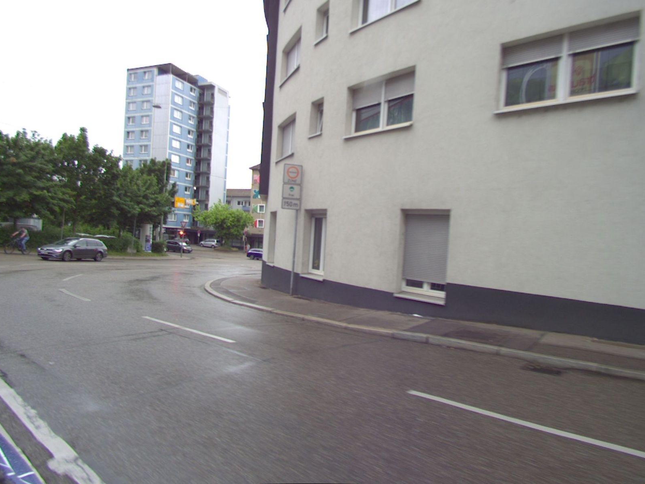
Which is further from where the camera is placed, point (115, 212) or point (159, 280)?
point (115, 212)

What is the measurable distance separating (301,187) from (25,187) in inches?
1053

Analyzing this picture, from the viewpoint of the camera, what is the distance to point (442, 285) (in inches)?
376

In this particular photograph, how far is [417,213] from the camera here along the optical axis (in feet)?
31.3

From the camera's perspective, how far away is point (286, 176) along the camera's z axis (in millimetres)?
12455

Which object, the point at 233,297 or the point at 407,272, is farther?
the point at 233,297

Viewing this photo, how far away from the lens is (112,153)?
36.7m

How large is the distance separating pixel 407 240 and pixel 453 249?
127 cm

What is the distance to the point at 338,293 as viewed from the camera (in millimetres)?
11019

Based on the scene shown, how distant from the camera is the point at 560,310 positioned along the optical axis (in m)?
7.39

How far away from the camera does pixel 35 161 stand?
103 ft

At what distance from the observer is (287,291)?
43.6 ft

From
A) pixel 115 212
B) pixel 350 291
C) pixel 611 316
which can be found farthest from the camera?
pixel 115 212

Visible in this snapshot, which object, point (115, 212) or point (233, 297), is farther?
point (115, 212)

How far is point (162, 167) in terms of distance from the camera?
45521mm

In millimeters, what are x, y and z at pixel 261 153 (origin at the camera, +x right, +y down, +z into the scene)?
(-2561, -3580, 16728)

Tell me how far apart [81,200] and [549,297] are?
3687cm

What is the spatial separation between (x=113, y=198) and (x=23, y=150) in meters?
7.90

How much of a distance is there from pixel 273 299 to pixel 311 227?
8.24 ft

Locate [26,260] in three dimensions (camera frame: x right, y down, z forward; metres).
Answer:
(-16.57, 1.00, 22.04)

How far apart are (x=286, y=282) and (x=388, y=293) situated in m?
4.77

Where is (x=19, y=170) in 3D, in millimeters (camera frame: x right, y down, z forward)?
(-21214, -4853, 27596)

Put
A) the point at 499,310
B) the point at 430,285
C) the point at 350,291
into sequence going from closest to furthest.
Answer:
the point at 499,310 → the point at 430,285 → the point at 350,291
